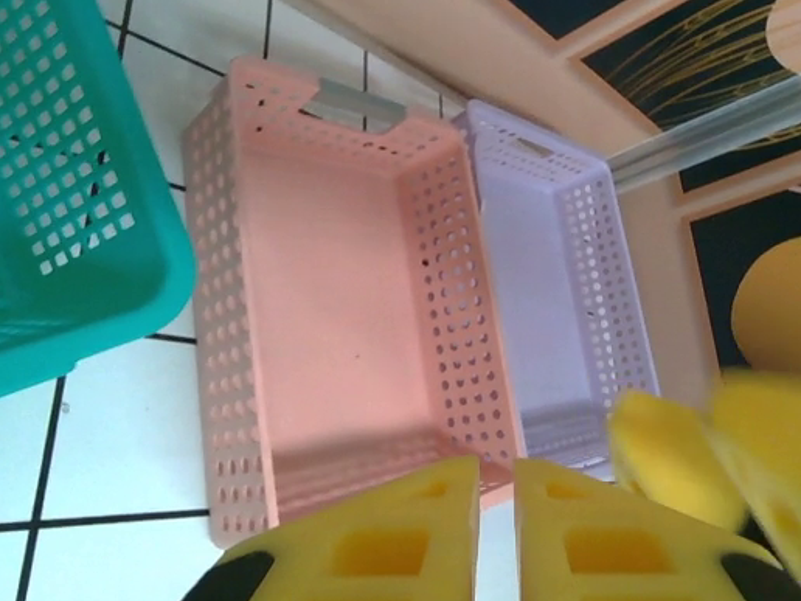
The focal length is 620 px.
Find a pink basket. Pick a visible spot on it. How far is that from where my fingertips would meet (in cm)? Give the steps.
Where the fingertips would meet: pixel (496, 485), depth ~ 9.4 cm
Pink basket: pixel (351, 359), depth ~ 46.2 cm
Ahead = object depth - fingertip depth = 46.2 - 9.4 = 36.8 cm
Right of the fingertips ~ -10.4 cm
Down from the fingertips ~ 4.0 cm
Total distance = sqrt(ahead**2 + right**2 + down**2) = sqrt(36.8**2 + (-10.4)**2 + 4.0**2) = 38.4 cm
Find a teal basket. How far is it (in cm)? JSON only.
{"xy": [92, 246], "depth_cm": 29.6}
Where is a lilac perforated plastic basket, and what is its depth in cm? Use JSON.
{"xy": [554, 235], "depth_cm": 74.2}
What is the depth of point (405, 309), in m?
0.518
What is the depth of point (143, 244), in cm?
27.9
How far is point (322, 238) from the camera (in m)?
0.473
